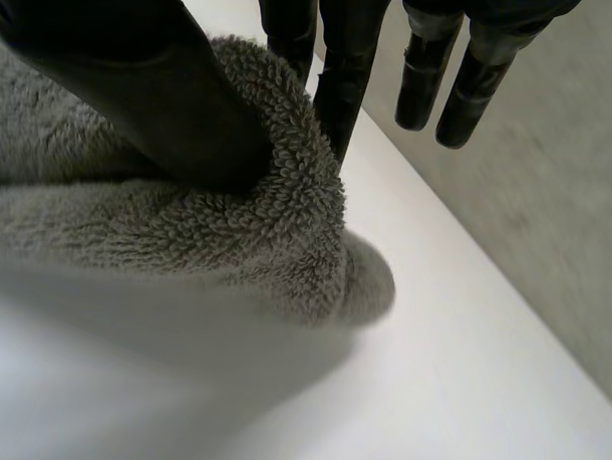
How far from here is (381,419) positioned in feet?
1.14

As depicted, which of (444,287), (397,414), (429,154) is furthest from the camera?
(429,154)

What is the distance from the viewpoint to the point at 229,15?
2.338ft

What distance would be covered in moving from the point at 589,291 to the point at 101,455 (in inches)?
24.58

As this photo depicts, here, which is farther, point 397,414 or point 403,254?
point 403,254

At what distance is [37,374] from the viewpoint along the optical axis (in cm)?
23.9

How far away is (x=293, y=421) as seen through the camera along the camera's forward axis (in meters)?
0.31

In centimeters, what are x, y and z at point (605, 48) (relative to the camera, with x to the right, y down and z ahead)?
(41.2, -24.9, 54.9)

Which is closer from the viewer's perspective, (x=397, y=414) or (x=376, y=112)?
(x=397, y=414)

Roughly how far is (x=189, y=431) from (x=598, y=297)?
57.3 cm

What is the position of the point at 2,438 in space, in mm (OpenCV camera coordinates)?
(-173, 119, 220)

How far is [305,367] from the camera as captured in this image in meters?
0.34

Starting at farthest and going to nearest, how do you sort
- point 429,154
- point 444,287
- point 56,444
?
1. point 429,154
2. point 444,287
3. point 56,444

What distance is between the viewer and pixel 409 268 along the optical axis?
0.51 meters

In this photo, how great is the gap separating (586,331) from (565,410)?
0.449 feet

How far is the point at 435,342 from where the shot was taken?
17.44 inches

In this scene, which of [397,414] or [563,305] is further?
[563,305]

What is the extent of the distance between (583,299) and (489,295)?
0.14 m

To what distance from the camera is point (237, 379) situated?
30.4 cm

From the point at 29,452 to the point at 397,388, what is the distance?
0.29 meters

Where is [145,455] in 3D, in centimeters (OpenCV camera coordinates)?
(-10.2, 14.4, 24.8)

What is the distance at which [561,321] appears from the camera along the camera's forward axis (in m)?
0.59

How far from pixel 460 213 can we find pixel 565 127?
0.644 feet
